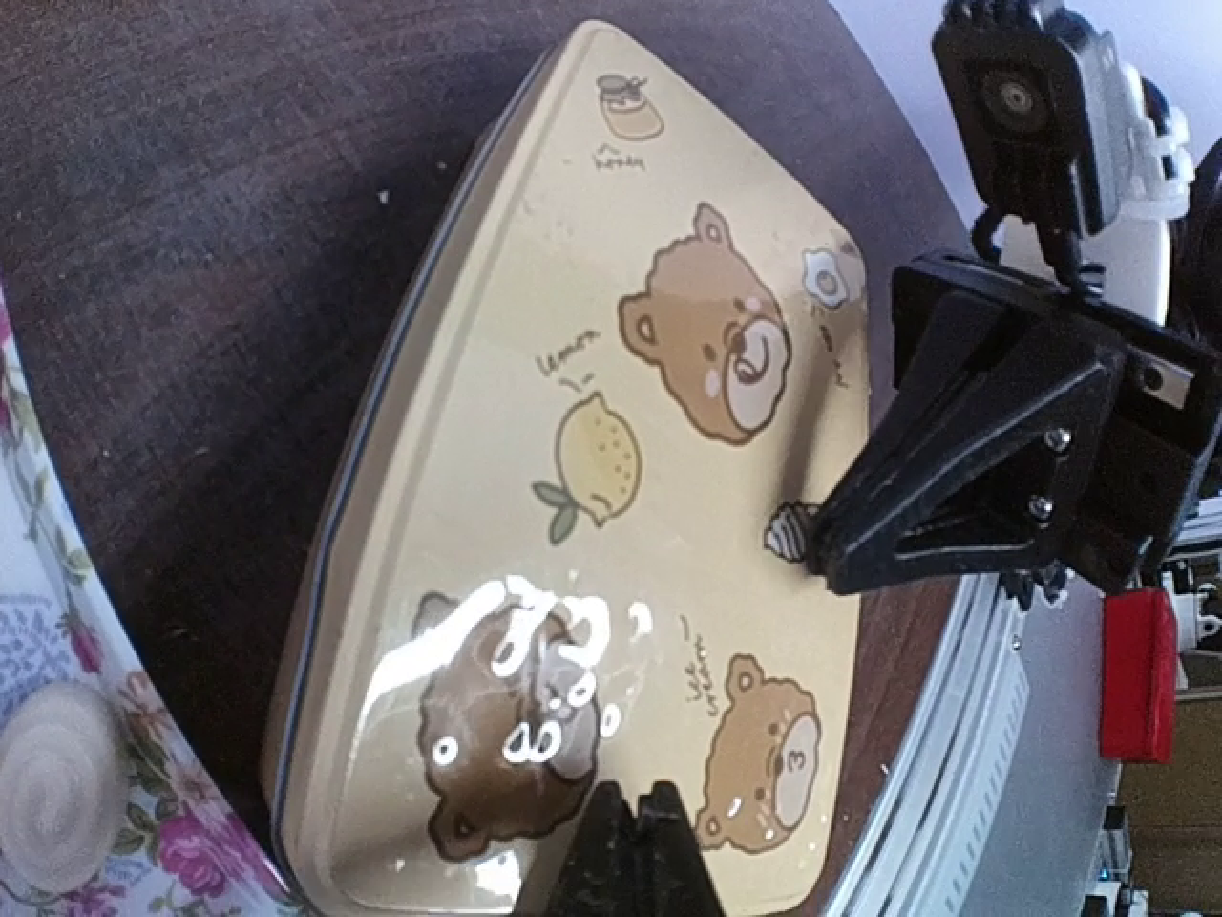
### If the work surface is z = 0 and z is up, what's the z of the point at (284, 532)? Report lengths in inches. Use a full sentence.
The point at (284, 532) is 0.0 inches above the work surface.

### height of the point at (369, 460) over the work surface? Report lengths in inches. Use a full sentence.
Measured up from the work surface, the point at (369, 460) is at 1.8 inches.

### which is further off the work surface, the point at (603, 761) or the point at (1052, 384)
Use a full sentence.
Of the point at (603, 761) and the point at (1052, 384), the point at (1052, 384) is higher.

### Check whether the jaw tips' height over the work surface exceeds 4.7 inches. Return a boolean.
false

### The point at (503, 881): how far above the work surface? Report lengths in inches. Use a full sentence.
Relative to the work surface, the height of the point at (503, 881) is 2.0 inches.

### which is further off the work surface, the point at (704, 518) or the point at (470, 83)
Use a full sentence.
The one that's higher is the point at (704, 518).

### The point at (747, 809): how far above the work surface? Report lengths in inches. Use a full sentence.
The point at (747, 809) is 2.0 inches above the work surface.

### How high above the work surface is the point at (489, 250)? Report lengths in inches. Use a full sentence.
The point at (489, 250) is 2.0 inches above the work surface.

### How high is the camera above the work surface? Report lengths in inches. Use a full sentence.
The lens's height over the work surface is 5.3 inches.

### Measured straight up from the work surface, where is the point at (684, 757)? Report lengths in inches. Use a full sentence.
The point at (684, 757) is 2.0 inches above the work surface.

